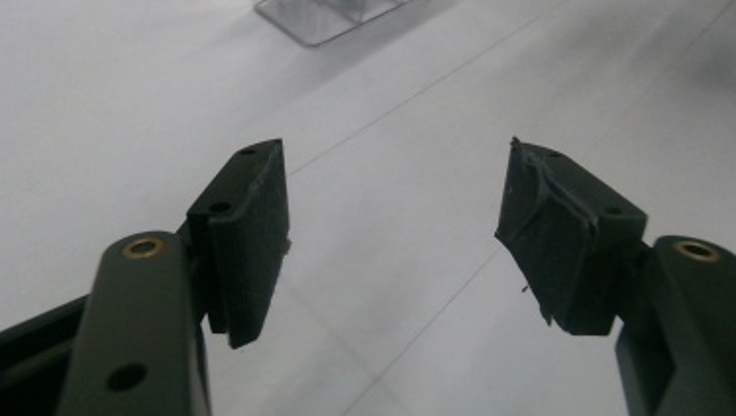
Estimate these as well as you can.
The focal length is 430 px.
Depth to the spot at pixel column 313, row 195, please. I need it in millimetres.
196
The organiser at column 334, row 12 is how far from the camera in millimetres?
275
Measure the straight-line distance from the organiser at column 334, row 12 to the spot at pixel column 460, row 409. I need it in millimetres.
240
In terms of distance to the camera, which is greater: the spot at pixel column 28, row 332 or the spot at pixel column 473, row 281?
spot at pixel column 473, row 281
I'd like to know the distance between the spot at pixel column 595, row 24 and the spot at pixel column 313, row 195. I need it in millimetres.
267
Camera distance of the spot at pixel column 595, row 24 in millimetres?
320
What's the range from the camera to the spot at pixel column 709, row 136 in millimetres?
260
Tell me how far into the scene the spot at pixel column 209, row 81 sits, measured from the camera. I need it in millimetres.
231
